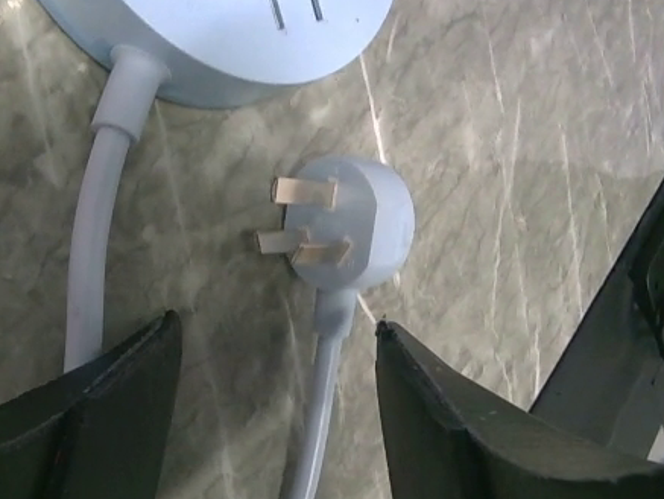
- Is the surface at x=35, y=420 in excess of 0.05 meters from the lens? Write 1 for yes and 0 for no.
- 1
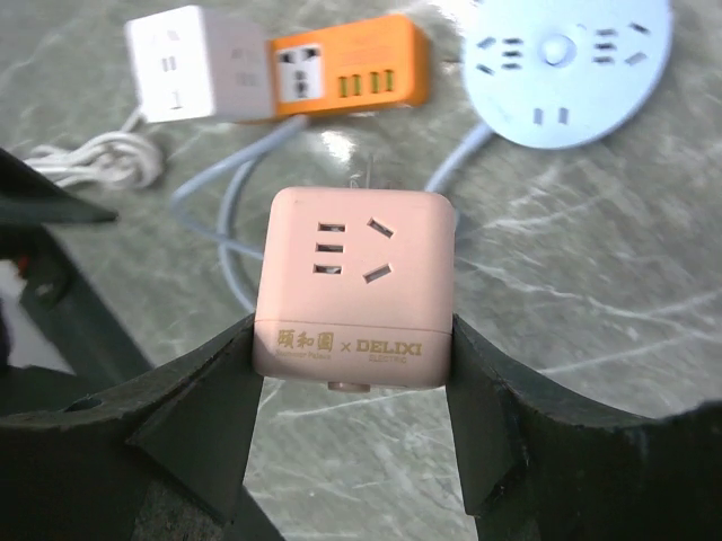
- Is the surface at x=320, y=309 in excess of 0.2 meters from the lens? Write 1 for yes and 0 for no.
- 0
